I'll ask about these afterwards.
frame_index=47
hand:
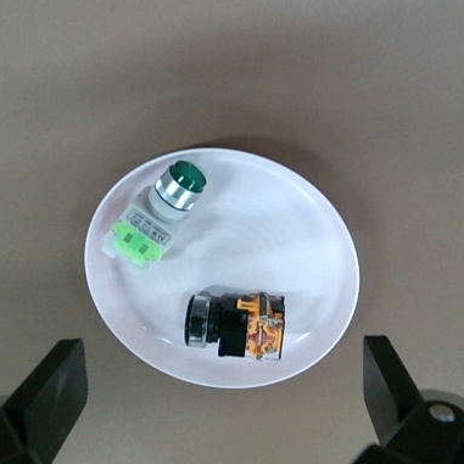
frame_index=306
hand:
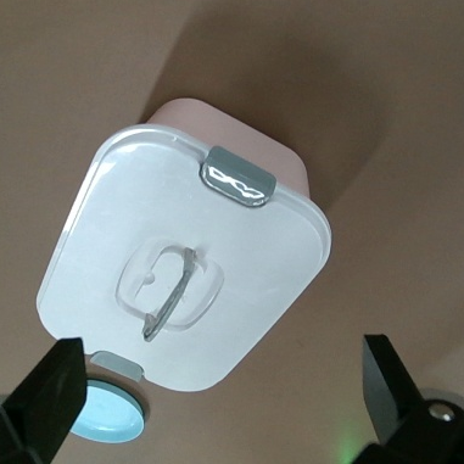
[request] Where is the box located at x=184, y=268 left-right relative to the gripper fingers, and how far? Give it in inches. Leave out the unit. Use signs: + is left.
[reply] +2.2
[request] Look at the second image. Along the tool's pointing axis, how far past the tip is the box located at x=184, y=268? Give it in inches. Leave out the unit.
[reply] 11.6
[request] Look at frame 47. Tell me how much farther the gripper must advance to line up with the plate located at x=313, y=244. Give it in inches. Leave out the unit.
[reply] 6.0
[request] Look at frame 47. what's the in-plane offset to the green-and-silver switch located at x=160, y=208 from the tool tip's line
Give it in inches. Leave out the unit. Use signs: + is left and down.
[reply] [+1.8, -0.9]
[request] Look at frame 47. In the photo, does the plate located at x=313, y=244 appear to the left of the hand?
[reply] No.
